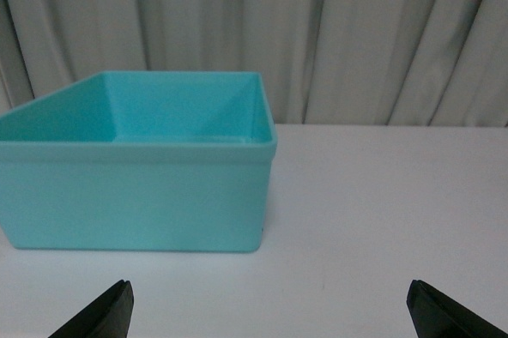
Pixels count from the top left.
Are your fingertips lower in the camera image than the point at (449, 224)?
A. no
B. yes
B. yes
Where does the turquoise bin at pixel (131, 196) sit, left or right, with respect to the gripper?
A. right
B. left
B. left
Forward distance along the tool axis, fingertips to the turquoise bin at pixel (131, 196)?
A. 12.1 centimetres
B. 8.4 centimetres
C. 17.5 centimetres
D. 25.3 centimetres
C. 17.5 centimetres
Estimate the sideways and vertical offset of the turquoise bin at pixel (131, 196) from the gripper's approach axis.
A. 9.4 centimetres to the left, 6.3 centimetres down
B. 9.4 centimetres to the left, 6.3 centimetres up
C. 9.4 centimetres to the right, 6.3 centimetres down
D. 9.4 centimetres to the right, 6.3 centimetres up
A. 9.4 centimetres to the left, 6.3 centimetres down
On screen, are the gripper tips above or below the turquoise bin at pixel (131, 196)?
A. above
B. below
B. below
